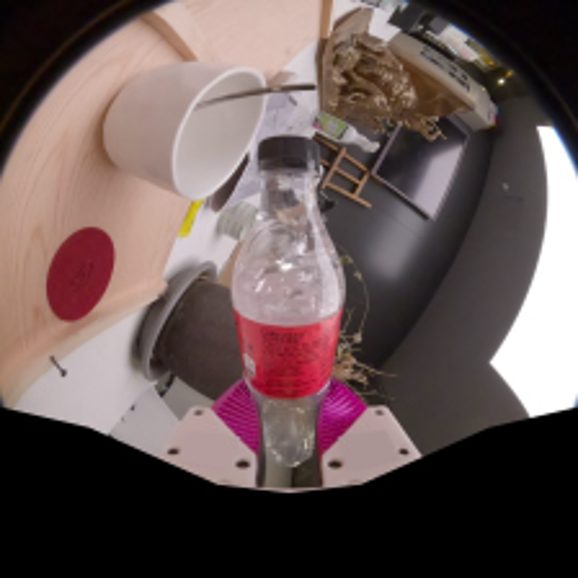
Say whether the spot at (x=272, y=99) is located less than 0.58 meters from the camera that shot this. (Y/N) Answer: Y.
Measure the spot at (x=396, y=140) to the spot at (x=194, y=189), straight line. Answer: They're about 2571 millimeters apart.
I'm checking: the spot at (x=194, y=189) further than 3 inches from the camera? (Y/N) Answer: Y.
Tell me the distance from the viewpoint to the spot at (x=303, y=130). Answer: Depth: 535 millimeters.
